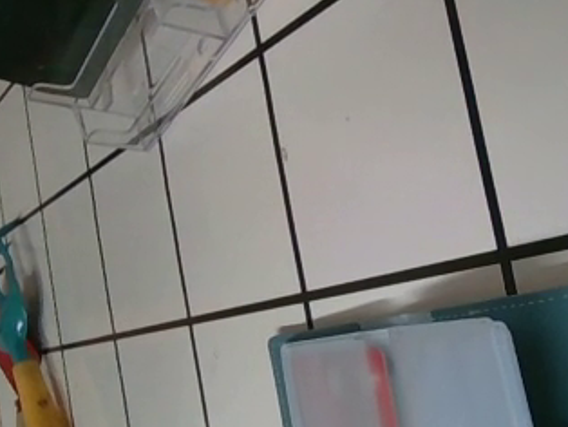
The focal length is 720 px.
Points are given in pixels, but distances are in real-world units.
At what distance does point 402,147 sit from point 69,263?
32.5 centimetres

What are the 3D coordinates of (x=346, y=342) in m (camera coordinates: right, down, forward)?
(0.021, 0.043, 0.239)

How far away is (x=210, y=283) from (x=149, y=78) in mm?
107

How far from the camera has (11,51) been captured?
1.101 feet

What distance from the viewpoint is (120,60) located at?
1.148 ft

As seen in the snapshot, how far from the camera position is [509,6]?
18.8 centimetres

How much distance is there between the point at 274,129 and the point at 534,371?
14.8 cm

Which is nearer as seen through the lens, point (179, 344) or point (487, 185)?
point (487, 185)

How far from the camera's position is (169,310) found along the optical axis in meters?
0.377

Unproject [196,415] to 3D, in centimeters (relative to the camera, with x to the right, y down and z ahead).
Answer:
(-4.2, 9.9, 36.1)

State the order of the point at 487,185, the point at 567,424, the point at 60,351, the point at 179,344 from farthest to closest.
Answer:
the point at 60,351 → the point at 179,344 → the point at 487,185 → the point at 567,424

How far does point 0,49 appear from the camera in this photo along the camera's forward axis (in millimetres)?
336

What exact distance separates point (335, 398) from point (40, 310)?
36.2 cm

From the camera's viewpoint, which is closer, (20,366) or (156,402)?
(156,402)

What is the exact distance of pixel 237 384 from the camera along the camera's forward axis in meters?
0.325

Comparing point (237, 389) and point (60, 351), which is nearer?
point (237, 389)

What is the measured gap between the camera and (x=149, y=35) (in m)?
0.356

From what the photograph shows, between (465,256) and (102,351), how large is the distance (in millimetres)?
307

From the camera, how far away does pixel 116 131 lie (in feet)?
1.339

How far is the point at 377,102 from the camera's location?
23.5 cm

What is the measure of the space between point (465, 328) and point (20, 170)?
46.4 centimetres

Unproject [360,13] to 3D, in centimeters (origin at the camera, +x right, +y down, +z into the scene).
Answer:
(2.6, -6.7, 23.9)

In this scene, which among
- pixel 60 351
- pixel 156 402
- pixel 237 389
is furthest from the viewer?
pixel 60 351
